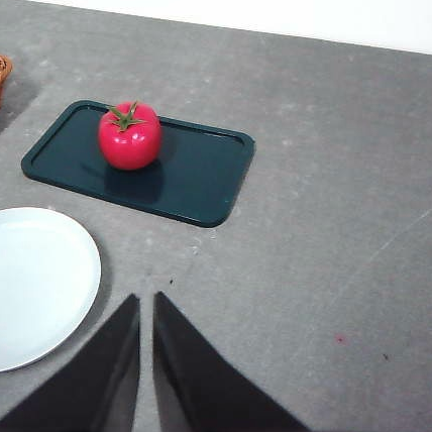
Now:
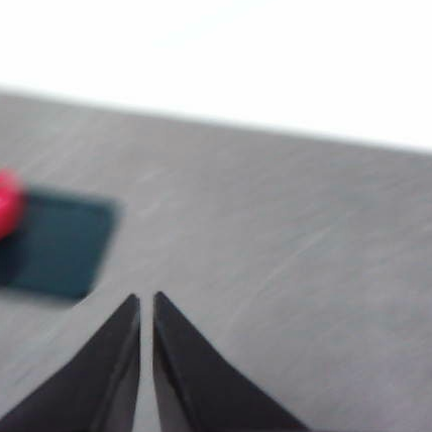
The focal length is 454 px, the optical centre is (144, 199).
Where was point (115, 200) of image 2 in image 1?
[253, 129]
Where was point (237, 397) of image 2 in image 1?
on the gripper
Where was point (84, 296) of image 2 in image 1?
[221, 222]
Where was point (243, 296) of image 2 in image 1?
[388, 234]
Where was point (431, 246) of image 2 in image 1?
out of view
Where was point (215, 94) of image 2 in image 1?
[373, 9]
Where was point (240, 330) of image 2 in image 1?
[381, 268]
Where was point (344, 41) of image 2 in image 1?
out of view
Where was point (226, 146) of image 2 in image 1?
[381, 70]
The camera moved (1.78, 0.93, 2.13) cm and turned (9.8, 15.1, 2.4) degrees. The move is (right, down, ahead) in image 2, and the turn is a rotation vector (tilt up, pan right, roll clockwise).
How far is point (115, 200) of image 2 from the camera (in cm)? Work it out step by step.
In image 1: (253, 129)
Lens distortion: small
With the camera's turn undone = (253, 129) rotated by (-9.8, -15.1, -2.4) degrees = (129, 207)
Disparity in x = 129 - 115 = 14 px
Pixels from centre = 129 - 144 = -15 px
Depth = (focal length × move right - pixels from centre × move ahead) / disparity = (454 × 1.78 - (-15) × 2.13) / 14 = (808.12 - (-31.95)) / 14 = 840.07 / 14 = 60.0 cm
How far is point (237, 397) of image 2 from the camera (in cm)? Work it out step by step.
In image 1: it moves with the camera, so can't triangulate
Depth by eye ≈ 7.4 cm
